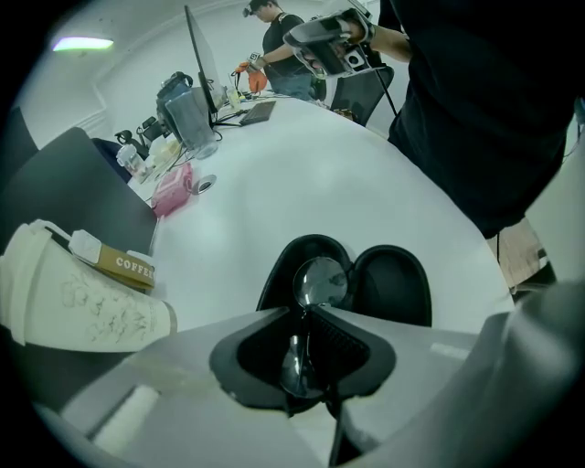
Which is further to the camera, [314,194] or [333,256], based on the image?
[314,194]

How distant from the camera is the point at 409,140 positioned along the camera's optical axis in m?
0.226

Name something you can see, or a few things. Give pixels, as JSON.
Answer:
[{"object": "glasses case", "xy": [392, 285]}]

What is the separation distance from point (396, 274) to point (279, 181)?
0.732 ft

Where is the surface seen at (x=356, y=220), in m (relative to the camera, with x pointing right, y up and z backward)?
(0.082, 0.021, -0.176)

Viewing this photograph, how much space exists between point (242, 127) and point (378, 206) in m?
0.587

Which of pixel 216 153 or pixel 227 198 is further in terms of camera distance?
pixel 216 153

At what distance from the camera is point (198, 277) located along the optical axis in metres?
0.160

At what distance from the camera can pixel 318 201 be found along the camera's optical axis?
20.1cm

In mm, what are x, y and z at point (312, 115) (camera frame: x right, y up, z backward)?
(65, 469, -433)

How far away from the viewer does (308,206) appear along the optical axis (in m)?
0.199

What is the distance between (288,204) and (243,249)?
9.3cm

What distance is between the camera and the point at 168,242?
0.199 meters

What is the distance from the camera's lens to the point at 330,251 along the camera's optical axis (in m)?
0.136

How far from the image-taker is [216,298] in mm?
144

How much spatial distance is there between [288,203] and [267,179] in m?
0.080

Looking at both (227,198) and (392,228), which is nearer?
(392,228)

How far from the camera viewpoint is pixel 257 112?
501mm
